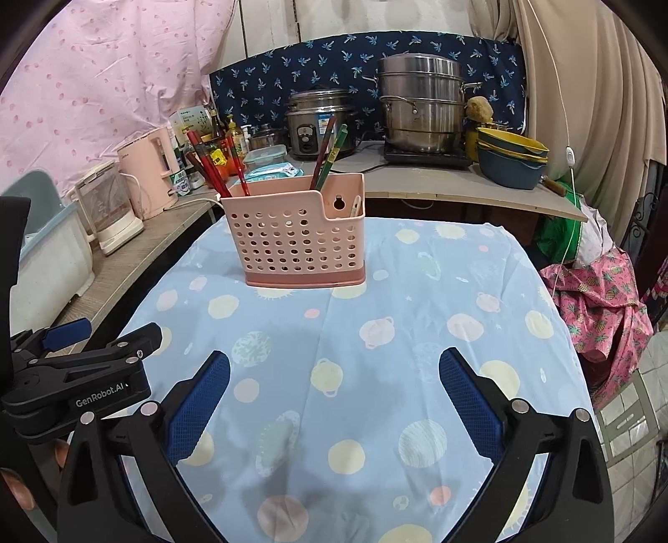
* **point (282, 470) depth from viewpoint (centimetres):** 18.6
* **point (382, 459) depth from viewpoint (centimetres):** 18.8
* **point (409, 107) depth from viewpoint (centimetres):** 59.6
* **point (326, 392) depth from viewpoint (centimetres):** 24.6
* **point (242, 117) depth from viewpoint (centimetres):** 104.1
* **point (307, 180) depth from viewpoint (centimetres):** 33.6
